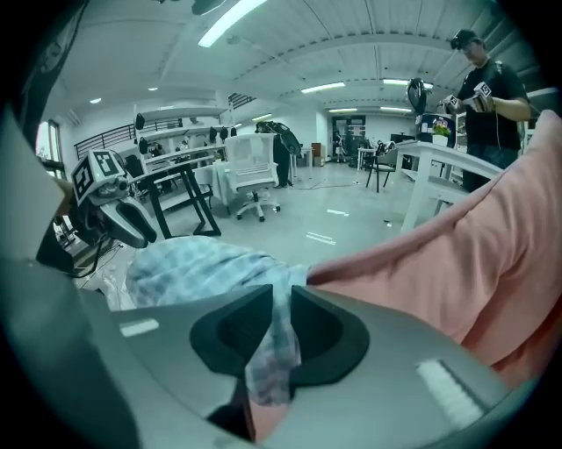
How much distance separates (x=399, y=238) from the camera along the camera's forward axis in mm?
99

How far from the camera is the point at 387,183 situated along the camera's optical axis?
255.8 centimetres

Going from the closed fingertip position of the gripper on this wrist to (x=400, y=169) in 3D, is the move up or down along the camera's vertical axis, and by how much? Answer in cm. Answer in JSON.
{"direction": "up", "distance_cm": 52.3}

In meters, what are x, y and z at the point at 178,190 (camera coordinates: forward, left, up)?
(2.404, 2.305, 0.626)

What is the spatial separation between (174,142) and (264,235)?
304.7cm

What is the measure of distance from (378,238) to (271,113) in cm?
618.5

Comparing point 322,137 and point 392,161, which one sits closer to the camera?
point 392,161

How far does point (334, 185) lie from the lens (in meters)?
2.525

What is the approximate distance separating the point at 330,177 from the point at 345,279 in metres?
3.395

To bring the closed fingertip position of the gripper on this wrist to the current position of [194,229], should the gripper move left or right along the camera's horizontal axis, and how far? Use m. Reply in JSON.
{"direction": "left", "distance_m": 1.075}

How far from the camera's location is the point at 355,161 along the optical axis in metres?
4.363

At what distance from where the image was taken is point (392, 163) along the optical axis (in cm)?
176.7

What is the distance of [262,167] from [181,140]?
2.573 metres

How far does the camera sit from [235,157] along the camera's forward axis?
3.959 feet

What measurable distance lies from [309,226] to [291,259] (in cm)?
47.2

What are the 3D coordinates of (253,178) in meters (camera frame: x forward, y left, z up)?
(1.364, 0.332, 0.440)

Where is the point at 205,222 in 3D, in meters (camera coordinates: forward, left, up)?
(1.536, 0.997, -0.038)

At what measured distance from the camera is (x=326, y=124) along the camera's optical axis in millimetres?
4810

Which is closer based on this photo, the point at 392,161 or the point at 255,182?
the point at 255,182

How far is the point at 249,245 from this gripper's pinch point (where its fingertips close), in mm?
1076

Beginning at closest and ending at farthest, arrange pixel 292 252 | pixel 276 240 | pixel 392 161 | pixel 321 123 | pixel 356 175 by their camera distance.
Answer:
pixel 292 252
pixel 276 240
pixel 392 161
pixel 356 175
pixel 321 123

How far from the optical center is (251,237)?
1.236 m

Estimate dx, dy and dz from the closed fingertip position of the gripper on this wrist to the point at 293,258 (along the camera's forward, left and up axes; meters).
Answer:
(0.854, -0.077, -0.238)

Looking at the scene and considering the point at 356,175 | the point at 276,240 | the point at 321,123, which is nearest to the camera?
the point at 276,240

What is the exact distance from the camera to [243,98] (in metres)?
3.721

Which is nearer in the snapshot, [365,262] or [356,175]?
[365,262]

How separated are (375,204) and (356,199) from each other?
0.300 metres
